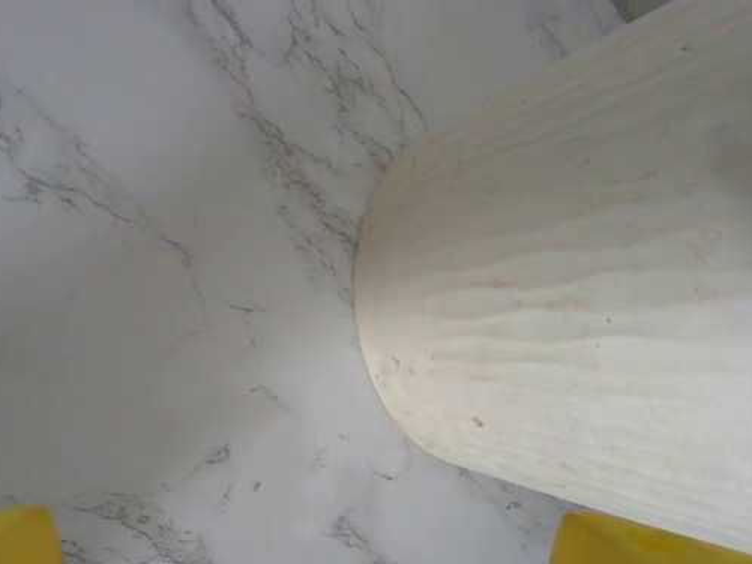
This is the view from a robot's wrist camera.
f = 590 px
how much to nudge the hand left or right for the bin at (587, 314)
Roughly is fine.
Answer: Right: 9 cm.
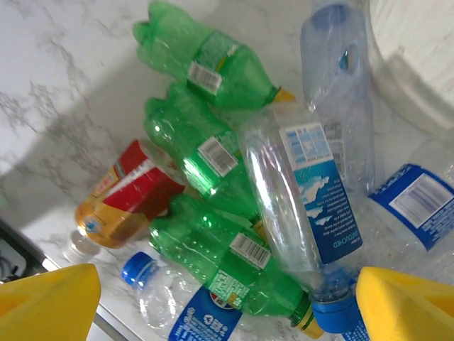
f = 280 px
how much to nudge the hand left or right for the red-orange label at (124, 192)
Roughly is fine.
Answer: Left: 9 cm.
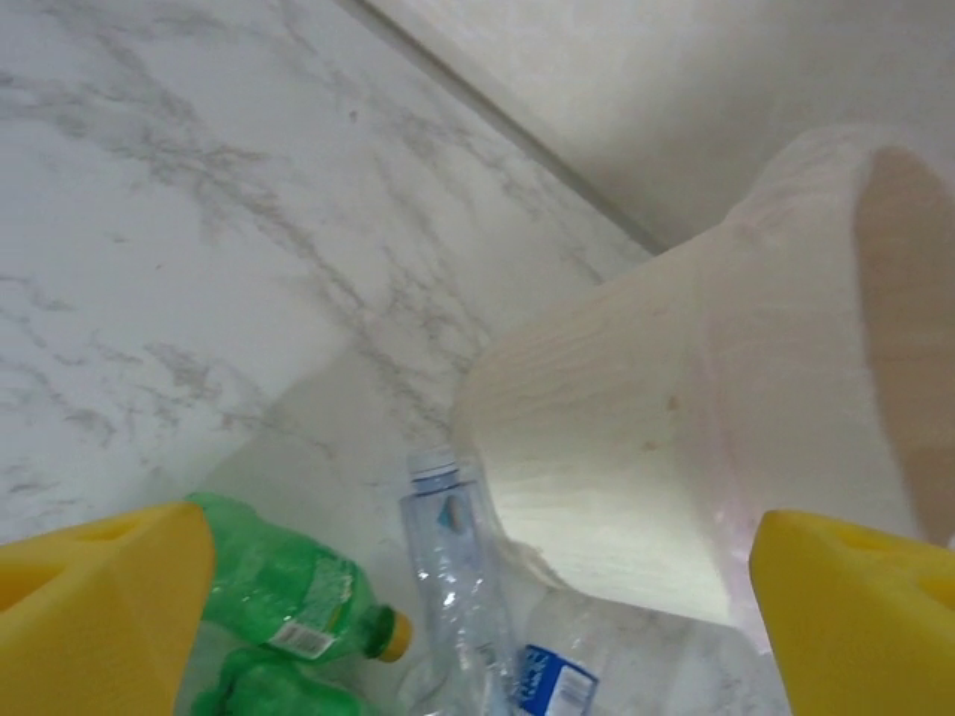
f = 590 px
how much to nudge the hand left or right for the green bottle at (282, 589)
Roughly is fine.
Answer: Left: 10 cm.
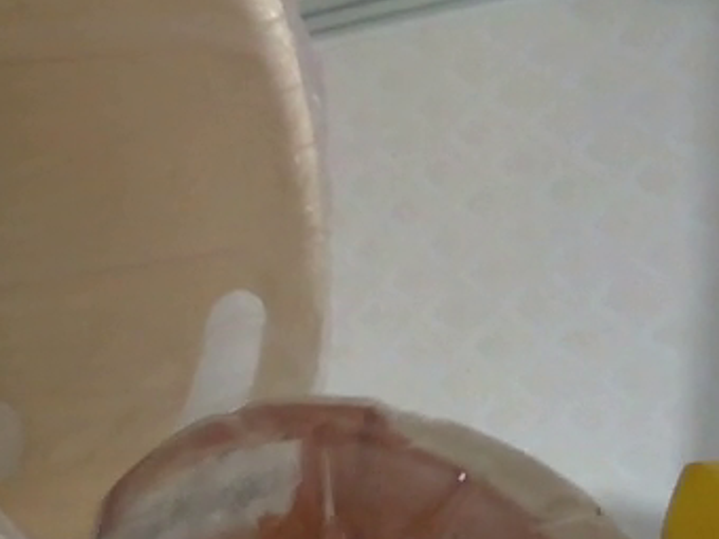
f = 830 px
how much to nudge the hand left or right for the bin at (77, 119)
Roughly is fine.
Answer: Left: 9 cm.
